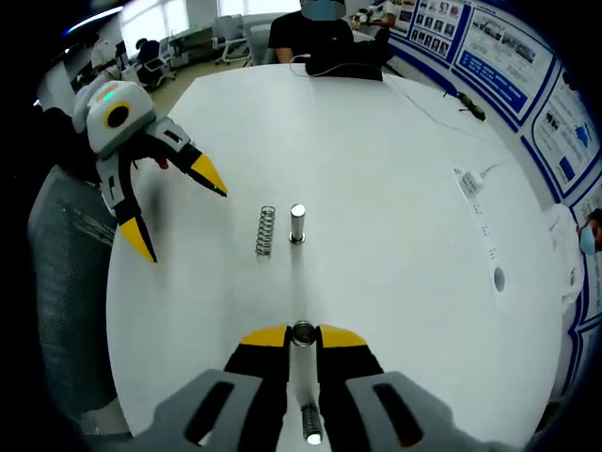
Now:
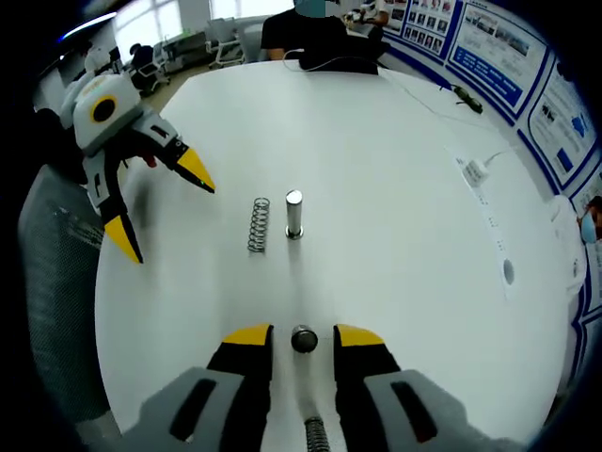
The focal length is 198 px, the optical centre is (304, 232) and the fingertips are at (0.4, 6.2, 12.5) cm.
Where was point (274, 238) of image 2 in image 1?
[279, 242]
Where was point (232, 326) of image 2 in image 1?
[243, 326]
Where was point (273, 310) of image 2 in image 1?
[278, 311]
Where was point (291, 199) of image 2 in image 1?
[295, 212]
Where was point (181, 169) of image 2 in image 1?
[194, 174]
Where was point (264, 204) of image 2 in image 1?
[270, 212]
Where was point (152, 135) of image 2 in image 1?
[166, 139]
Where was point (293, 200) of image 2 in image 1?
[297, 213]
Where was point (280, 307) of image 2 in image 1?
[284, 308]
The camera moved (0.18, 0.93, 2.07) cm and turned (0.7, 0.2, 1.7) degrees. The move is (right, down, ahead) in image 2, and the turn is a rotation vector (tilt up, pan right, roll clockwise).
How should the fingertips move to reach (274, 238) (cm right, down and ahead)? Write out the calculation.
Match in image 1: (279, 242)
Lens distortion: small
With the camera's turn undone = (279, 242) rotated by (-0.7, -0.2, -1.7) degrees = (279, 245)
Shift in y = 245 - 238 = 7 px, too small to triangulate
Depth ~ 18.5 cm
Right of the camera = (x - centre x) * depth / focal length = (274 - 304) * 18.5 / 198 = -2.8 cm
Down from the camera = (y - centre y) * depth / focal length = (238 - 232) * 18.5 / 198 = 0.6 cm
From the fingertips = (right, down, depth) - fingertips = (-2.8, 0.6, 18.5) - (0.4, 6.2, 12.5) = (-3.2, -5.6, 6.0) cm
Between the fingers? no
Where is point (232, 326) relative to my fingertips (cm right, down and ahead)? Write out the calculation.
Match in image 1: (243, 326)
Lens distortion: too large to triangulate
Depth ~ 14.8 cm
Right of the camera ~ -6.1 cm
Down from the camera ~ 8.0 cm
From the fingertips = (right, down, depth) - fingertips = (-6.1, 8.0, 14.8) - (0.4, 6.2, 12.5) = (-6.5, 1.8, 2.3) cm
Between the fingers? no
